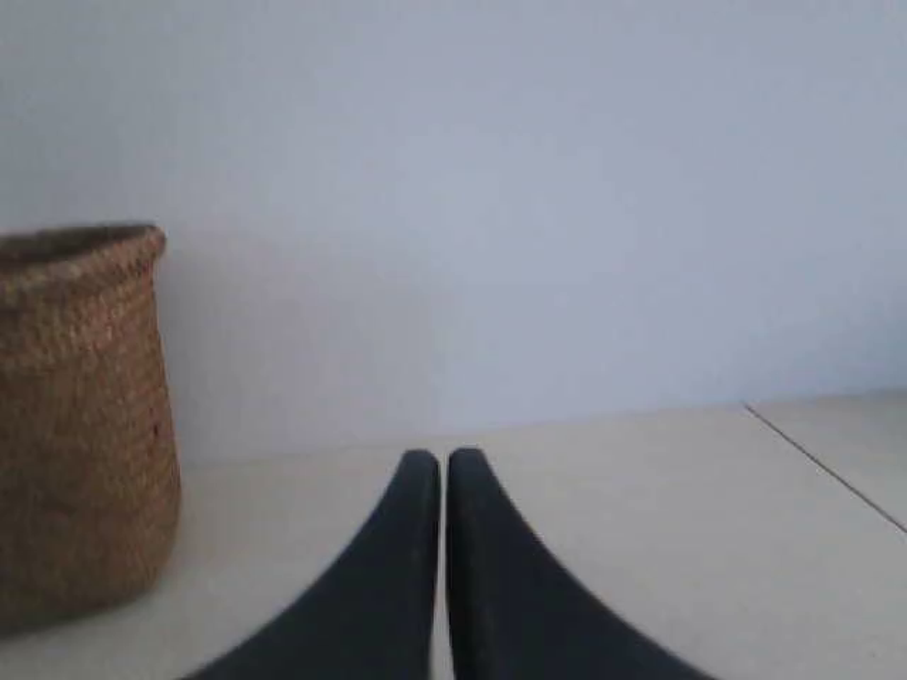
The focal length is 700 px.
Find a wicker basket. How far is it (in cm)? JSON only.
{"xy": [84, 411], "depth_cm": 45.3}
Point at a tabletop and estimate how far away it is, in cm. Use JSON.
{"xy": [829, 459], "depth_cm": 60.4}
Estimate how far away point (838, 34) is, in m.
0.616
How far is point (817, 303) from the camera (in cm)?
69.0
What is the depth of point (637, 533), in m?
0.527
